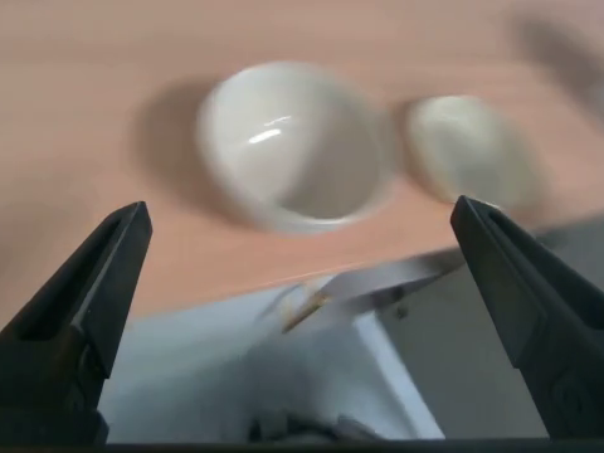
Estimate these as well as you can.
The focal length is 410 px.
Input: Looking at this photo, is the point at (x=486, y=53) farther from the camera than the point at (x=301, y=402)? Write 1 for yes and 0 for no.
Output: 0
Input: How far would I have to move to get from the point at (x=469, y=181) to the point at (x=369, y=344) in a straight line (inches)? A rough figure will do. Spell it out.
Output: Thirty-two inches
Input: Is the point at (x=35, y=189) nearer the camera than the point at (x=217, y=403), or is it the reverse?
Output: The point at (x=35, y=189)
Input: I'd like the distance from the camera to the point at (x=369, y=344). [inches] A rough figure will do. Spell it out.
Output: Forty-five inches
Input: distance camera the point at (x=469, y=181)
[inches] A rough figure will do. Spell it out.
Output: Sixteen inches
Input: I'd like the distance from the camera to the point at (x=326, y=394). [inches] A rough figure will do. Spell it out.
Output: Forty-one inches
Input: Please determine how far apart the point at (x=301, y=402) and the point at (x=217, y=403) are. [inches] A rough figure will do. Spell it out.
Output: Eight inches
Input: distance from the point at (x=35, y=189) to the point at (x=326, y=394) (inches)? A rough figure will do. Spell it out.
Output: Thirty-seven inches
